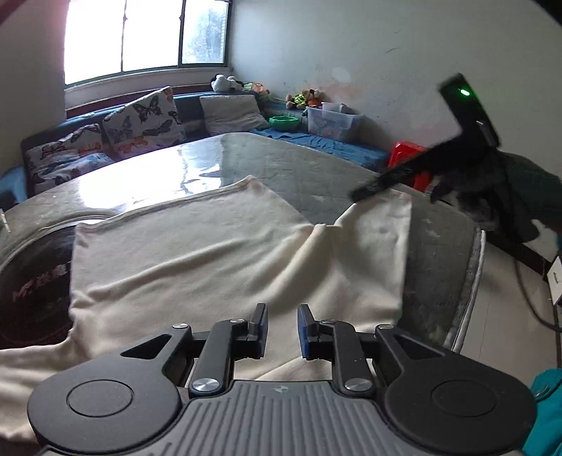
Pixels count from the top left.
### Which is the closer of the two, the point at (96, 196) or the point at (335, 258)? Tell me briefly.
Should be the point at (335, 258).

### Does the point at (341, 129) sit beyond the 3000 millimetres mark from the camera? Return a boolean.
False

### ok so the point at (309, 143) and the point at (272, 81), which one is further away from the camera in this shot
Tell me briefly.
The point at (272, 81), it's more distant.

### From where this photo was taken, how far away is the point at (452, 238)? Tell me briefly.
Around 330 millimetres.

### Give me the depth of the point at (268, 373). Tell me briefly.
Around 151 millimetres.

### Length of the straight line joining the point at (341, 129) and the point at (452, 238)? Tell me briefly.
My estimate is 1845 millimetres.

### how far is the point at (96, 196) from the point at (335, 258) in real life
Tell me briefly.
It's about 399 millimetres.

